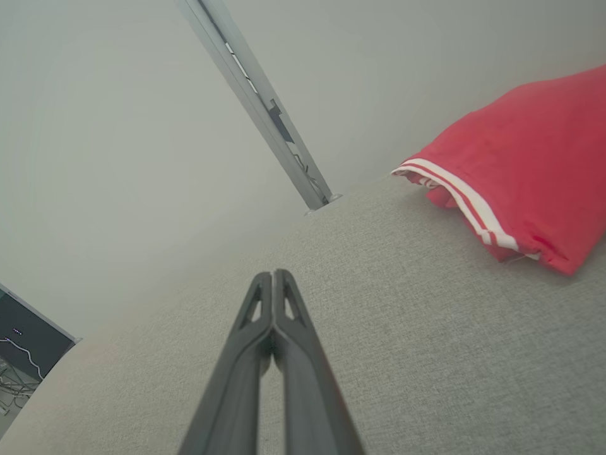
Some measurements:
Question: How far off is the surface at (415, 287) from whoever took this picture?
[A] 256 mm [B] 139 mm [C] 472 mm
Answer: [A] 256 mm

Question: Based on this photo, what's the distance between the surface at (65, 382) and the surface at (589, 201)?
[A] 421 mm [B] 716 mm [C] 2076 mm [D] 1220 mm
Answer: [B] 716 mm

Question: Out of the surface at (461, 33) and the surface at (589, 201), which is closer in?
[A] the surface at (589, 201) [B] the surface at (461, 33)
Answer: [A] the surface at (589, 201)

